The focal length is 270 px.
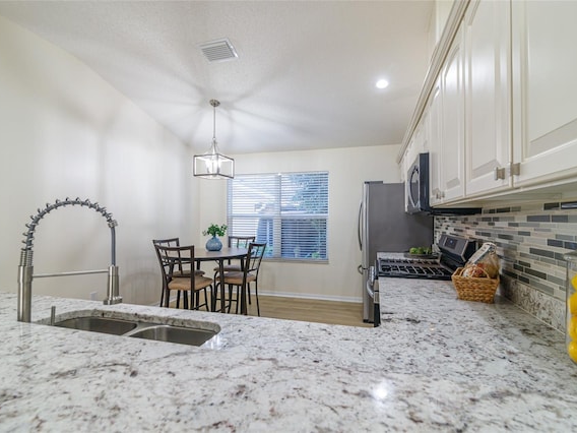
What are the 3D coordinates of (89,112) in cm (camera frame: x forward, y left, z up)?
(291, 210, 111)

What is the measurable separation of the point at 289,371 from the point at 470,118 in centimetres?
121

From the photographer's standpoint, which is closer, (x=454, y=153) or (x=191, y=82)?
(x=454, y=153)

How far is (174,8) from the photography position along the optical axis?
7.00 ft

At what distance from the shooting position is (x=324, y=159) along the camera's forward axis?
4.28 meters

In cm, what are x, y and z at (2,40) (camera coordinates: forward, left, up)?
(216, 223, 138)

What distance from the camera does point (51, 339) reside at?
779 mm

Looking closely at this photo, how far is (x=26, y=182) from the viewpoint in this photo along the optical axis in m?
2.34

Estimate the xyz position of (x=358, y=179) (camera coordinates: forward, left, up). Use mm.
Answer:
(4142, -1080, 573)

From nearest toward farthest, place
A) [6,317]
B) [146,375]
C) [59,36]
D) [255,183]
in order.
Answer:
[146,375] → [6,317] → [59,36] → [255,183]

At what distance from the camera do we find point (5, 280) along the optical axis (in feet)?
7.19

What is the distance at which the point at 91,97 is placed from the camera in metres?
2.92

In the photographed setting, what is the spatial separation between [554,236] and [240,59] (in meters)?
2.66

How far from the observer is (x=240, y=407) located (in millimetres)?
467

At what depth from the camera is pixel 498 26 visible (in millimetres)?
879

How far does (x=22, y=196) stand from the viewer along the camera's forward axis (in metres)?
2.31

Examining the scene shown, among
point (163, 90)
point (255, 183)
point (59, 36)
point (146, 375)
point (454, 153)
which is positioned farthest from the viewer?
point (255, 183)

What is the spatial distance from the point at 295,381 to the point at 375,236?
2785 mm

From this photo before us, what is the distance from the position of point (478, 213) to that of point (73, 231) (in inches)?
140

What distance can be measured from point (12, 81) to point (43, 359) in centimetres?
268

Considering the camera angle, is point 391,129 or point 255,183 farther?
point 255,183

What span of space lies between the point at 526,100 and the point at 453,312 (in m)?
0.82

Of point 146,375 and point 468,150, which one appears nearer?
point 146,375
